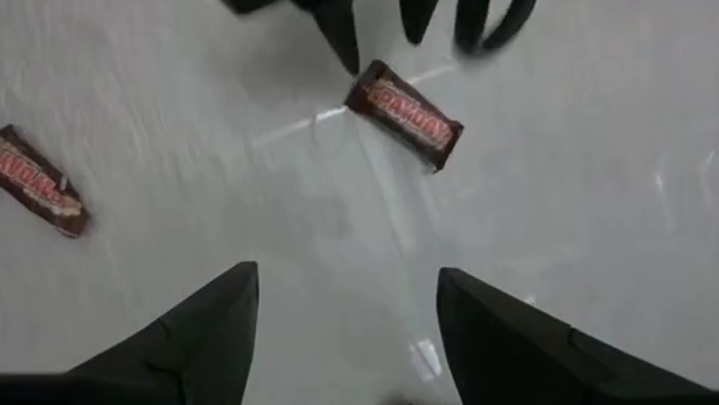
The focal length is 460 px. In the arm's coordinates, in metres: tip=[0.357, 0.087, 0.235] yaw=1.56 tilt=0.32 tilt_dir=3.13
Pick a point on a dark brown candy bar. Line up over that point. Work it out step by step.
Dark brown candy bar: pixel (384, 99)
Spot straight below the gripper: (323, 216)
Gap right in the image ≈ 0.043 m
Gap up in the image ≈ 0.084 m
Image right, in the arm's axes = (cos(yaw), sin(yaw)) = (cos(1.56), sin(1.56)) = (0.011, 1.000)
Image up, in the arm's axes = (-sin(yaw), cos(yaw)) = (-1.000, 0.011)
Move = gap right * image right + gap up * image up = 0.043 * (0.011, 1.000) + 0.084 * (-1.000, 0.011) = (-0.084, 0.044) m
Target = tip + move = (0.357, 0.087) + (-0.084, 0.044) = (0.273, 0.131) m
Distance to move = sqrt((-0.084)^2 + 0.044^2) = 0.095 m
Lined up to begin with (within 0.02 m)? 0.095 >= 0.02, so no
